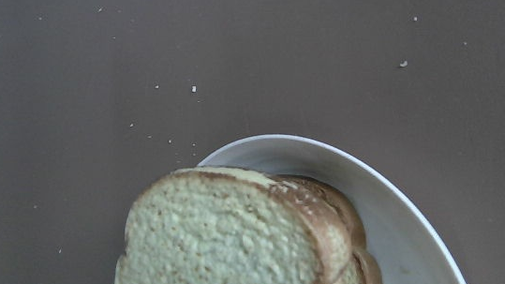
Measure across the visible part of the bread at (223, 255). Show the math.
True size ≈ 9.0 cm
Edge pixels: (123, 255), (351, 255)
Size in pixels = 351 − 123 = 228 px
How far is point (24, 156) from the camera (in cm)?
45.3
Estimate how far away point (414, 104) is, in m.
0.213
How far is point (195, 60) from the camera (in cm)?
30.6
